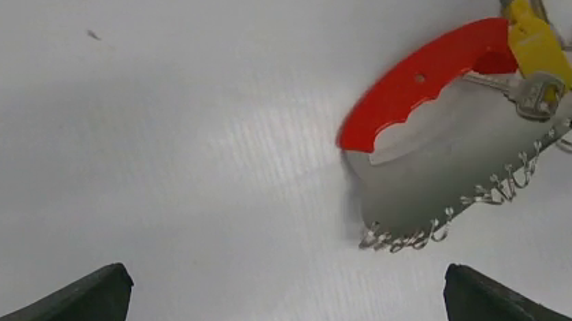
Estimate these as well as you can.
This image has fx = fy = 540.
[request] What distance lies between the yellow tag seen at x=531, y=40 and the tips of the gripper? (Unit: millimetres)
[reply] about 220 millimetres
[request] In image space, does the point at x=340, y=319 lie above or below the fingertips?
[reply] below
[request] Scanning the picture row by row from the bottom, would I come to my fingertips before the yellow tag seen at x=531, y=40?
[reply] yes
